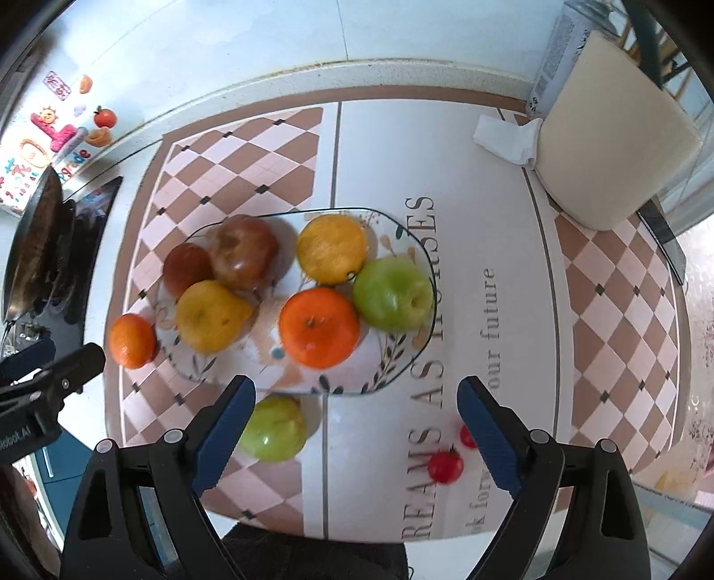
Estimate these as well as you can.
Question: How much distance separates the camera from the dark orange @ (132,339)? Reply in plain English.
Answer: The image puts the dark orange @ (132,339) at a depth of 22 centimetres.

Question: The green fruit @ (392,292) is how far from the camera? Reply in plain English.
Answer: In this image, the depth of the green fruit @ (392,292) is roughly 18 centimetres.

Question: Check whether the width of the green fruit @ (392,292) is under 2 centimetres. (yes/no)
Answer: no

